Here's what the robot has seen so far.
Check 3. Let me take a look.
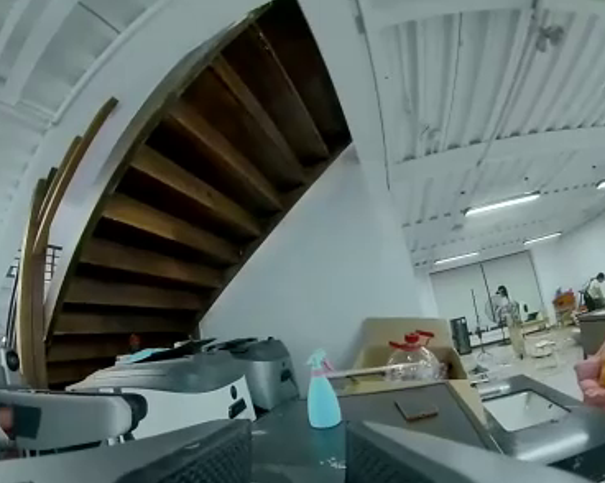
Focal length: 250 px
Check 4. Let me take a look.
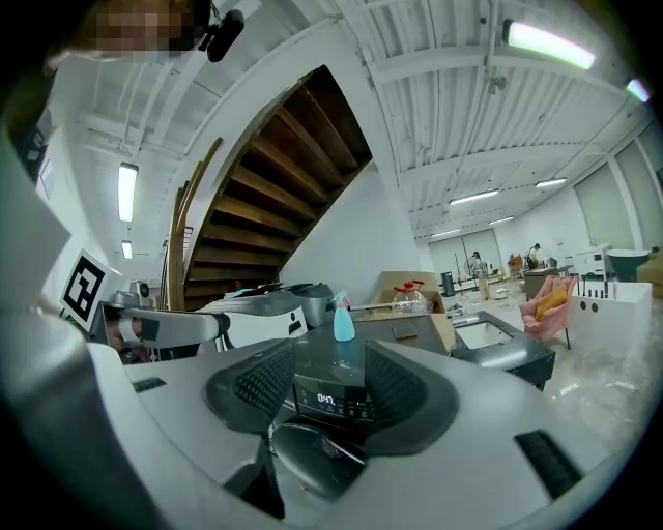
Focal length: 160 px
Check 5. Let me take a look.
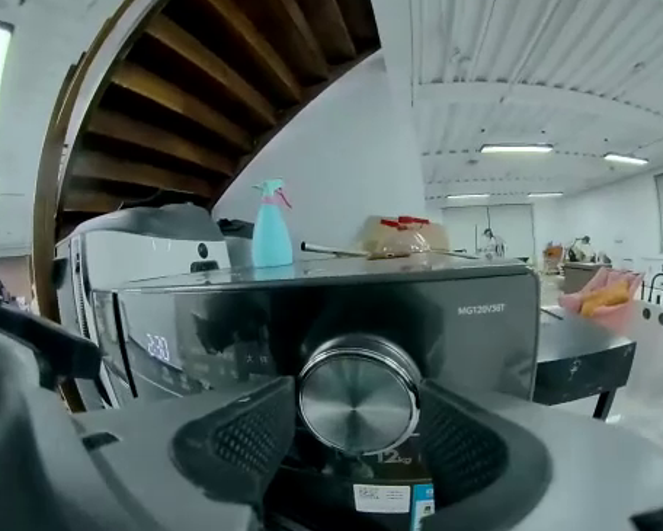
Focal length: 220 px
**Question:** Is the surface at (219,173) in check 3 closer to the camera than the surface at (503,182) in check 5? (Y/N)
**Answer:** Y

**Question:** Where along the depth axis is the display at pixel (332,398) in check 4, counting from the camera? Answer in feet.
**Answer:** roughly 1.0 ft

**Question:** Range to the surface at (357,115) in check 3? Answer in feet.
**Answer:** roughly 5.4 ft

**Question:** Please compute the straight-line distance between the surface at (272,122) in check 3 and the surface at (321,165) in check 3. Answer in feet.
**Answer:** roughly 2.0 ft

